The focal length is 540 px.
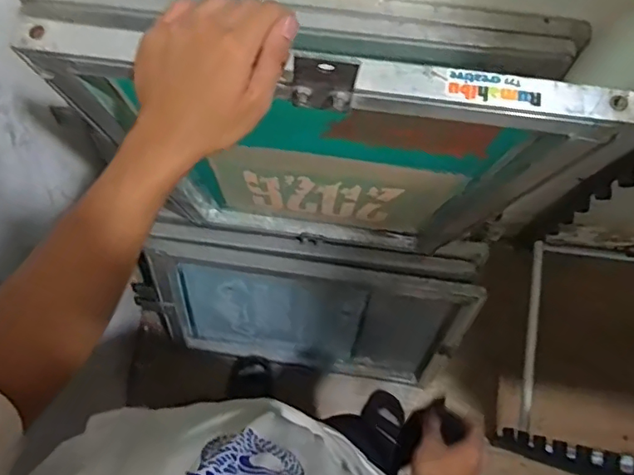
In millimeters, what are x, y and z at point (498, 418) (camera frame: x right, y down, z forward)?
(458, 459, 1398)

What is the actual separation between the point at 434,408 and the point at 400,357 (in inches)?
29.21

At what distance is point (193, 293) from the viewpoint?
1209 millimetres

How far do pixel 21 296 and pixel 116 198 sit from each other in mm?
97

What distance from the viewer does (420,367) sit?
136.3cm

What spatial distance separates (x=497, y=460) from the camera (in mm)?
1360

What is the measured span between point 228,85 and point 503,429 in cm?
126.3

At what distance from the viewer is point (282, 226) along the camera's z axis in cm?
103.5

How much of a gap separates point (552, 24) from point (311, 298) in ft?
2.439

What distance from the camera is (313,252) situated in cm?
107.4

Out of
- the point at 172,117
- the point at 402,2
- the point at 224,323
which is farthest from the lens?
the point at 224,323

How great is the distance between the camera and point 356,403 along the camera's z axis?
1446 millimetres

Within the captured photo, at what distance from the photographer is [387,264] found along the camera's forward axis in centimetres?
107.6

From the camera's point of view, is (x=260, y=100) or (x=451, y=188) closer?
(x=260, y=100)

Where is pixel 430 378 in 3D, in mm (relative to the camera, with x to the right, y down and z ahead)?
(287, 357, 1394)

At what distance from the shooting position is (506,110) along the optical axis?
0.394 m

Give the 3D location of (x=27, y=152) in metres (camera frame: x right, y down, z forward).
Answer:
(-0.428, -0.126, 0.782)

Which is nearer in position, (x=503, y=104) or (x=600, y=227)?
(x=503, y=104)

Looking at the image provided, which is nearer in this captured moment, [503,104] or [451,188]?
[503,104]

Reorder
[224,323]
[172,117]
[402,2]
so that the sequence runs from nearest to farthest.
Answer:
1. [172,117]
2. [402,2]
3. [224,323]

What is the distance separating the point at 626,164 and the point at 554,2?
0.439 m

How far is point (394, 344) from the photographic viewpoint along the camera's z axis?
147.8 cm

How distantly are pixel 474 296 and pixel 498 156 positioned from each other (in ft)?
1.761
